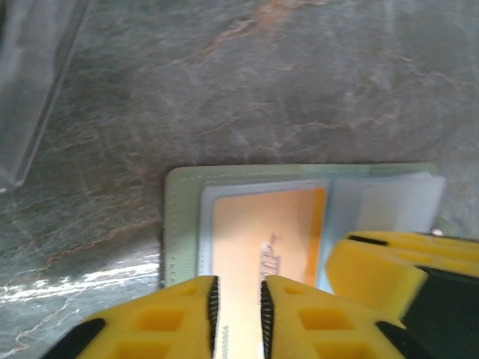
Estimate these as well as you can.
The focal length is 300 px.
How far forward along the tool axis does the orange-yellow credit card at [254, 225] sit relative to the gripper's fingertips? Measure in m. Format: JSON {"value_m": 0.029}
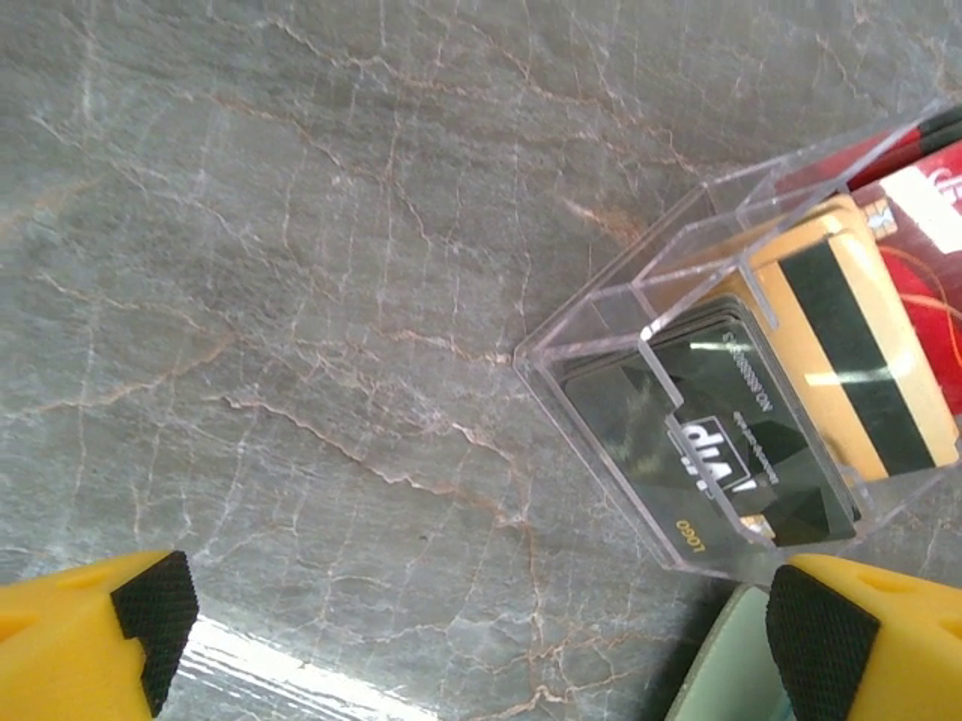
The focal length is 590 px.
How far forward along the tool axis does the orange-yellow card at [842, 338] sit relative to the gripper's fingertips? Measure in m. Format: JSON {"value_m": 0.084}
